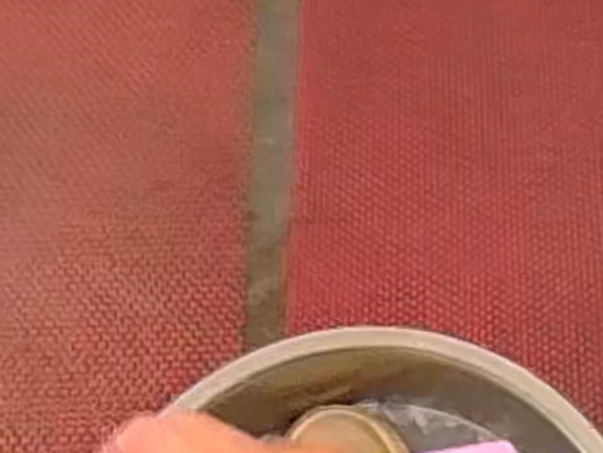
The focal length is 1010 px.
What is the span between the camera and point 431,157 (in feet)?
2.916

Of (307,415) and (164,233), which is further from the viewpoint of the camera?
(164,233)

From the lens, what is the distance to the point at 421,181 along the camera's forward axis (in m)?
0.879

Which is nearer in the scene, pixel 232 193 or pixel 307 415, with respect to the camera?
pixel 307 415

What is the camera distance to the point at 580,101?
88.7 cm

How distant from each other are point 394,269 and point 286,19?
25.8 centimetres

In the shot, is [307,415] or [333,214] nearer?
[307,415]

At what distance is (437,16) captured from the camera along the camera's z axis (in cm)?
94.5

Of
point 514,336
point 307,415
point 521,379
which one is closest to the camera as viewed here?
point 521,379

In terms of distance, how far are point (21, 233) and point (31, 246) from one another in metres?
0.018

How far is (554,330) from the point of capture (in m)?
0.811

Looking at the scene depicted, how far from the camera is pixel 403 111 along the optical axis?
90.5 cm

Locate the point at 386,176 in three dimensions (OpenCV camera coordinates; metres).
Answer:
(0.074, -0.043, 0.881)

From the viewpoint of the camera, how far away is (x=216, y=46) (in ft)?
3.111

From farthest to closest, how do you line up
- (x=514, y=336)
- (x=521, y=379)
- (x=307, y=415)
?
(x=514, y=336)
(x=307, y=415)
(x=521, y=379)

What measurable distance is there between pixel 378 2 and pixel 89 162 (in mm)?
298

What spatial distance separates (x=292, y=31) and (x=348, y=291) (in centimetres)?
25.4

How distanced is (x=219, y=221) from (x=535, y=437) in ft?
1.060

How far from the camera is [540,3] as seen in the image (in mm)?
934

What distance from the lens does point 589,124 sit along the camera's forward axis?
2.874 feet

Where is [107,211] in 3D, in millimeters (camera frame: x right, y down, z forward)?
(-162, -11, 894)

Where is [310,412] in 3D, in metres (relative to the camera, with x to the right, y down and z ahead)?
(0.007, 0.136, 0.737)

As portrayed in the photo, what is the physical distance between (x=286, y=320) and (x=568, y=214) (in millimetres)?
255
